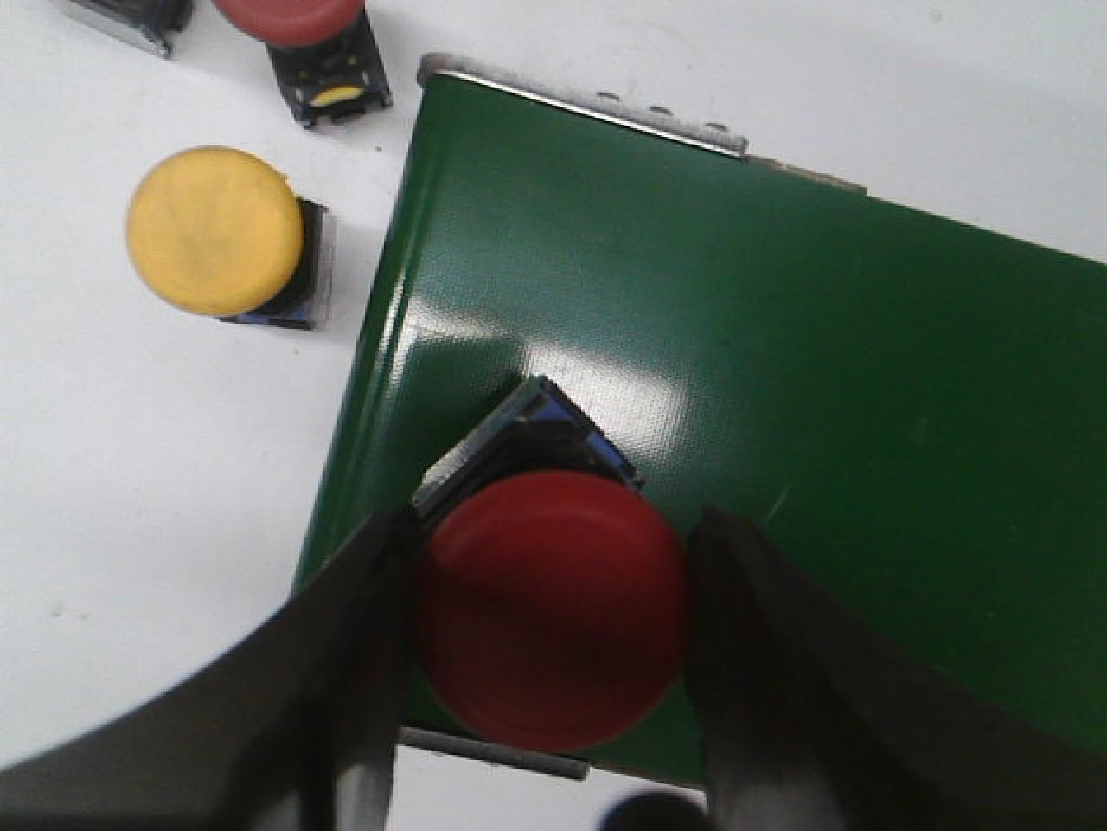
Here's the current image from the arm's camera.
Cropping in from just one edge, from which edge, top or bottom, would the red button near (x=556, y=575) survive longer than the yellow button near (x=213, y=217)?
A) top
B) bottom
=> A)
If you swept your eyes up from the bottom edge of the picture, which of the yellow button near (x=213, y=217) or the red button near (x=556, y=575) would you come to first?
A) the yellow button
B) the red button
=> B)
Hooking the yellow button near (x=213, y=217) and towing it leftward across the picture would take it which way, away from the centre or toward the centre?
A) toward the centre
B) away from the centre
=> B)
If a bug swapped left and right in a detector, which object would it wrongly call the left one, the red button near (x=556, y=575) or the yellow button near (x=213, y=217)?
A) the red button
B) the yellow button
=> A)
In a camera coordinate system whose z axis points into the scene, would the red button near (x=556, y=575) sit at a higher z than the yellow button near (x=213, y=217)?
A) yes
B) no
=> B)
